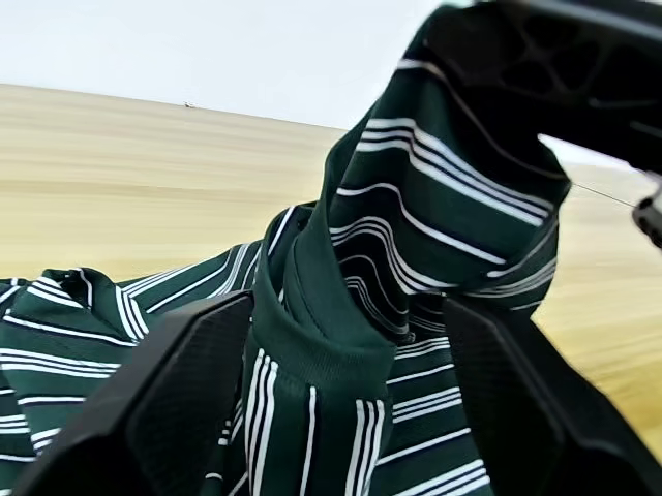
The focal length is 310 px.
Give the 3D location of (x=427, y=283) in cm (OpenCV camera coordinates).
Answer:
(2.8, 0.5, 9.5)

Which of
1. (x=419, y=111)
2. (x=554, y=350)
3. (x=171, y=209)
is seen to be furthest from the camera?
(x=171, y=209)

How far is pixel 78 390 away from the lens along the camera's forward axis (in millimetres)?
144

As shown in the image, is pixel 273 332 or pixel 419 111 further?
pixel 273 332

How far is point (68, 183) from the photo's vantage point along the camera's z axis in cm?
29.1

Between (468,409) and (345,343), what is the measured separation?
48 mm

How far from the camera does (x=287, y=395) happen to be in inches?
4.75

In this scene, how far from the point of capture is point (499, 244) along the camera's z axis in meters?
0.083

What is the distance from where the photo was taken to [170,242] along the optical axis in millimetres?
248

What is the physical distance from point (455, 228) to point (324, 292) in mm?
53

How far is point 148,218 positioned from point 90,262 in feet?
0.253

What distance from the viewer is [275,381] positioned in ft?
0.406

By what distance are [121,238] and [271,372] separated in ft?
0.617

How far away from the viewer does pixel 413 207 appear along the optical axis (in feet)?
0.293

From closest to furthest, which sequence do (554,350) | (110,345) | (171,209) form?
(554,350) < (110,345) < (171,209)

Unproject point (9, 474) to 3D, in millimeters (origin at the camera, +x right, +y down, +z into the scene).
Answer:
(-121, 77, 111)

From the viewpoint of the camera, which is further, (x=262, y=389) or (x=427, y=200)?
(x=262, y=389)

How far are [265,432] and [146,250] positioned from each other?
17.5 centimetres

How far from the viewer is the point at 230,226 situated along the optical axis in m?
0.291

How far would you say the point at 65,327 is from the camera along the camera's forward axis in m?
0.163

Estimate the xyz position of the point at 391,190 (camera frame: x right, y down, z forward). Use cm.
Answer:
(1.7, -2.3, 9.4)
